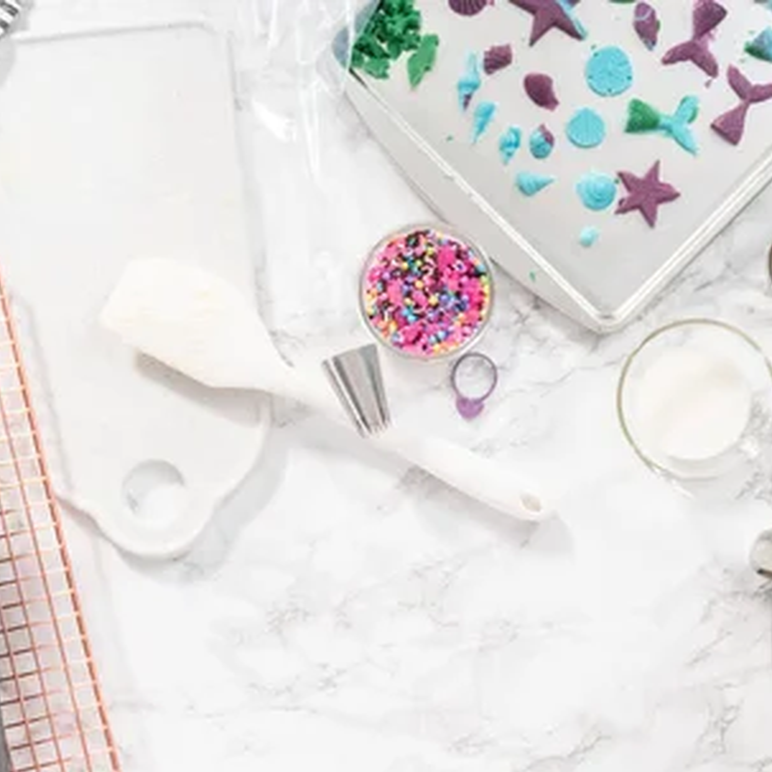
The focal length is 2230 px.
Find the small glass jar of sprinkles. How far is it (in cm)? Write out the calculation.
Pixel: (426, 294)
Edge pixels: (386, 238), (467, 347)
Apparent size = √((467 − 386)² + (347 − 238)²) = 136 px
Physical size ≈ 7.4 cm
Depth = focal length × physical size / apparent size = 2230 × 7.4 / 136 = 121.3 cm
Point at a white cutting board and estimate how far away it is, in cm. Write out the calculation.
Pixel: (100, 210)
Edge pixels: (95, 16), (156, 556)
Apparent size = √((156 − 95)² + (556 − 16)²) = 543 px
Physical size ≈ 29.3 cm
Depth = focal length × physical size / apparent size = 2230 × 29.3 / 543 = 120.3 cm
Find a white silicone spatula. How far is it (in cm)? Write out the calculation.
Pixel: (250, 360)
Edge pixels: (118, 284), (546, 518)
Apparent size = √((546 − 118)² + (518 − 284)²) = 488 px
Physical size ≈ 25.8 cm
Depth = focal length × physical size / apparent size = 2230 × 25.8 / 488 = 117.9 cm
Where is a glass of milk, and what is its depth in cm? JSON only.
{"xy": [699, 401], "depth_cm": 121.4}
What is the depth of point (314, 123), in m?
1.216
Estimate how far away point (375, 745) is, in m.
1.223
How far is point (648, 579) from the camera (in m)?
1.227
